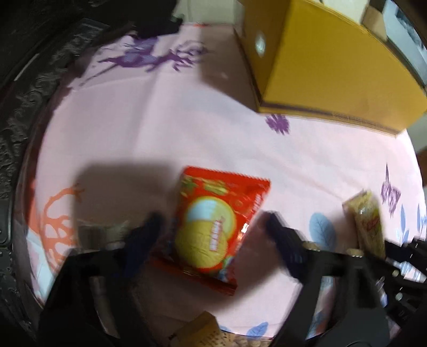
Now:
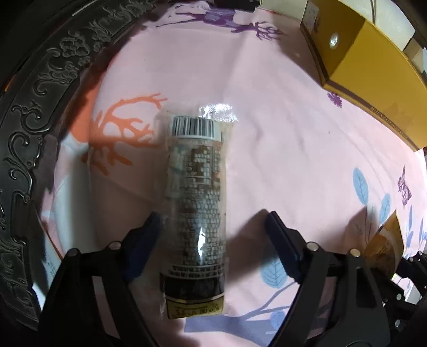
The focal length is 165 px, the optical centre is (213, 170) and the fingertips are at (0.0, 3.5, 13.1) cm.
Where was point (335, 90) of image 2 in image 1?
[276, 111]
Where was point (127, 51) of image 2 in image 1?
[51, 130]
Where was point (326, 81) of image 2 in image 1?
[261, 104]
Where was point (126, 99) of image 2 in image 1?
[54, 195]
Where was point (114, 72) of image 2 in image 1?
[43, 159]
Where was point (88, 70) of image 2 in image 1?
[28, 156]
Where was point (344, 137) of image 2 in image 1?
[292, 179]
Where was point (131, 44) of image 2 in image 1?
[55, 120]
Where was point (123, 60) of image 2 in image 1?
[48, 143]
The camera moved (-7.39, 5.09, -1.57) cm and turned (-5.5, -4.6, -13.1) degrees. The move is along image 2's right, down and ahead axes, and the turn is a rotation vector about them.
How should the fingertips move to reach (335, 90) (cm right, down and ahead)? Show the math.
In image 1: (276, 111)
Lens distortion: too large to triangulate
Depth ≈ 15.4 cm
Right of the camera ≈ 16.2 cm
Down from the camera ≈ -10.5 cm
From the fingertips = (right, down, depth) − fingertips = (16.2, -10.5, 15.4) − (0.0, 3.5, 13.1) = (16.2, -14.0, 2.3) cm
Is that point where the fingertips would close? no
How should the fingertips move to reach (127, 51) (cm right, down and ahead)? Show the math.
In image 1: (51, 130)
Lens distortion: too large to triangulate
Depth ≈ 16.2 cm
Right of the camera ≈ -11.9 cm
Down from the camera ≈ -16.6 cm
From the fingertips = (right, down, depth) − fingertips = (-11.9, -16.6, 16.2) − (0.0, 3.5, 13.1) = (-11.9, -20.1, 3.1) cm
Is that point where the fingertips would close? no
